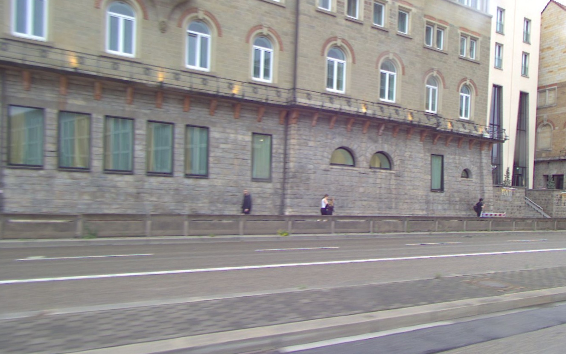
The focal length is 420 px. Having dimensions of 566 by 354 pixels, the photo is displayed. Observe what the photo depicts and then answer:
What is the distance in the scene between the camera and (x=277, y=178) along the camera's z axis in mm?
21790

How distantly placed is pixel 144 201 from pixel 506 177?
2671 cm

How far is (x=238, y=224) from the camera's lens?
16.9 m

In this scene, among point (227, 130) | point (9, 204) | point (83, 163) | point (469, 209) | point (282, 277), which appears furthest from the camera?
point (469, 209)

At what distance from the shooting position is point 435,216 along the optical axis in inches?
836

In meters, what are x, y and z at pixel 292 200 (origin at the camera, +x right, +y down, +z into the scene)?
(0.52, 1.18, 21.38)

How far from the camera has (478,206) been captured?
2669cm

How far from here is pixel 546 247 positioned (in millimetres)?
13969

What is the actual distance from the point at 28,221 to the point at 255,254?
25.7 ft

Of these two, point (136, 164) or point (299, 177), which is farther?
point (299, 177)

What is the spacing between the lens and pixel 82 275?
25.1ft

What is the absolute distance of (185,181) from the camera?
19796mm

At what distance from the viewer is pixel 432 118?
26.7m

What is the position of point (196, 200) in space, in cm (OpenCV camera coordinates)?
(-395, 108, 1993)

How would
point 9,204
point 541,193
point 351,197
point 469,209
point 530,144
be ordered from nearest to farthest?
point 9,204 < point 351,197 < point 469,209 < point 541,193 < point 530,144

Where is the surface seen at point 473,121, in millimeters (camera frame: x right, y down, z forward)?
(13232, -3722, 28328)

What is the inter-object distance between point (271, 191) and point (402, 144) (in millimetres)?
8693

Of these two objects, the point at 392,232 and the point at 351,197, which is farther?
the point at 351,197

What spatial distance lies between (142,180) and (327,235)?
8.36 m

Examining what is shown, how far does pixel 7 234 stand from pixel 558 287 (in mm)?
14680

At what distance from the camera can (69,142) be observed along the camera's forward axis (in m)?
18.2

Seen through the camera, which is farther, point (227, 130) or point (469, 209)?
point (469, 209)

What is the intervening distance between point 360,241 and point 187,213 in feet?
21.4
